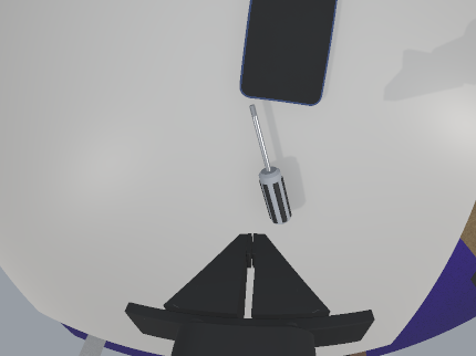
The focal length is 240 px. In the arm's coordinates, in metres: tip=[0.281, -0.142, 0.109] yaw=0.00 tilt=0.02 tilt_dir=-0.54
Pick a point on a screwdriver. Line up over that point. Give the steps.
Screwdriver: at (271, 182)
Where the gripper would land: (257, 155)
Offset right in the image: about 0.014 m
Offset up in the image: about -0.020 m
Image right, in the arm's axes = (cos(yaw), sin(yaw)) = (cos(0.00), sin(0.00)) = (1.000, 0.000)
Image up, in the arm's axes = (-sin(yaw), cos(yaw)) = (0.000, 1.000)
Move = offset right * image right + offset up * image up = 0.014 * (1.000, 0.000) + (-0.020) * (0.000, 1.000) = (0.014, -0.020) m
New position = tip + move = (0.281, -0.142) + (0.014, -0.020) = (0.295, -0.162) m
Length of the move = sqrt(0.014^2 + (-0.020)^2) = 0.024 m
Lined up before moving (within 0.02 m)? 0.024 >= 0.02, so no
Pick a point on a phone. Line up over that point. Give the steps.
Phone: at (290, 21)
Where the gripper would land: (257, 155)
Offset right in the image: about 0.031 m
Offset up in the image: about 0.130 m
Image right, in the arm's axes = (cos(yaw), sin(yaw)) = (cos(0.00), sin(0.00)) = (1.000, 0.000)
Image up, in the arm's axes = (-sin(yaw), cos(yaw)) = (0.000, 1.000)
Move = offset right * image right + offset up * image up = 0.031 * (1.000, 0.000) + 0.130 * (0.000, 1.000) = (0.031, 0.130) m
New position = tip + move = (0.281, -0.142) + (0.031, 0.130) = (0.312, -0.012) m
Length of the move = sqrt(0.031^2 + 0.130^2) = 0.134 m
Lined up before moving (within 0.02 m)? 0.134 >= 0.02, so no
